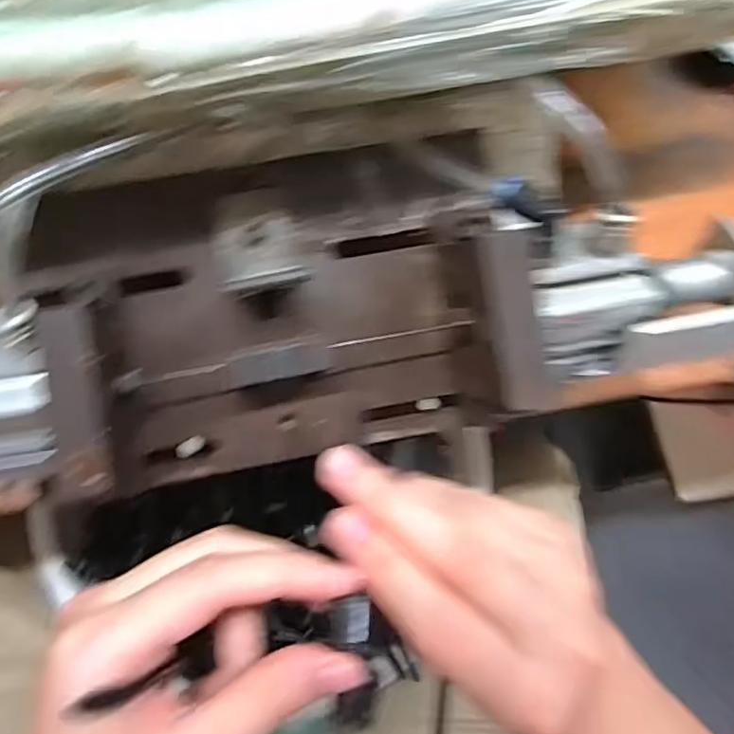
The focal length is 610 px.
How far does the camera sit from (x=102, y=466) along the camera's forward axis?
222 millimetres

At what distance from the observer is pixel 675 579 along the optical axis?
104.9cm

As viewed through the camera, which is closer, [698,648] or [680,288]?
[680,288]

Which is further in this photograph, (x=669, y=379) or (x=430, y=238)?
(x=669, y=379)

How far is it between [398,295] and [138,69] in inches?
6.36

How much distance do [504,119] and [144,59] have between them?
18.9 cm

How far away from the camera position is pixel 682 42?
0.249 meters

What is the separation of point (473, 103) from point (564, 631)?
249 millimetres

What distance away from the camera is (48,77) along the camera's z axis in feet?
0.618

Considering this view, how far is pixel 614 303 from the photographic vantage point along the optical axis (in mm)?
261

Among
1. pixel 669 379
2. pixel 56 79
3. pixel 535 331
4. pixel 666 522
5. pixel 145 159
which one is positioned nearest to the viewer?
pixel 56 79

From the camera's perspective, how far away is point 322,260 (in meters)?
0.296

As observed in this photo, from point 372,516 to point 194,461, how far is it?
12.9 centimetres

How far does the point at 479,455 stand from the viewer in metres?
0.518

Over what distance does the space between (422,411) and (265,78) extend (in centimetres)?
17.6

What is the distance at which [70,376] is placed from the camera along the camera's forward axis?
0.215 m

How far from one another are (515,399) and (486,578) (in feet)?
0.249

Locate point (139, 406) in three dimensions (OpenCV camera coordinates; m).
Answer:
(-0.102, 0.017, 0.265)

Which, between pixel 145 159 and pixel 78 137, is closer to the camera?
pixel 78 137

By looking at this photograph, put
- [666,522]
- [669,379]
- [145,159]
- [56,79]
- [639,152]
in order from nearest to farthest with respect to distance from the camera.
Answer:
[56,79] < [145,159] < [669,379] < [639,152] < [666,522]

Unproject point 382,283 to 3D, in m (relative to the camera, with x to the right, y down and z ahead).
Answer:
(0.007, -0.043, 0.306)

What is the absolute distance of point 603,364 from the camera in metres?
0.287

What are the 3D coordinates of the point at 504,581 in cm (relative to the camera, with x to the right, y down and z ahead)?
(4.0, 6.4, 19.9)
